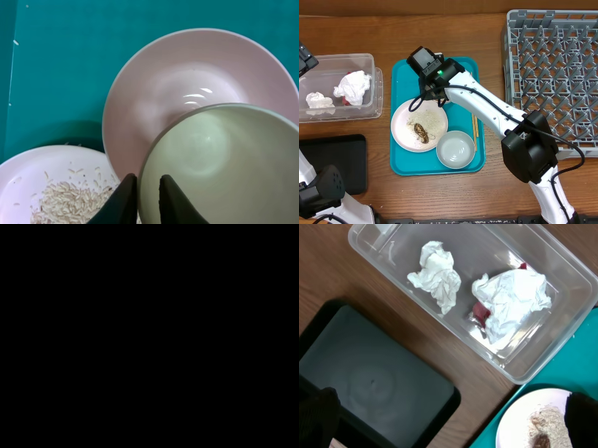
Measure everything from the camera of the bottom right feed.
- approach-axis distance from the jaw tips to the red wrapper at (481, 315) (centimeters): 27.2
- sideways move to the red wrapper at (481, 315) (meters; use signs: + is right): 0.045
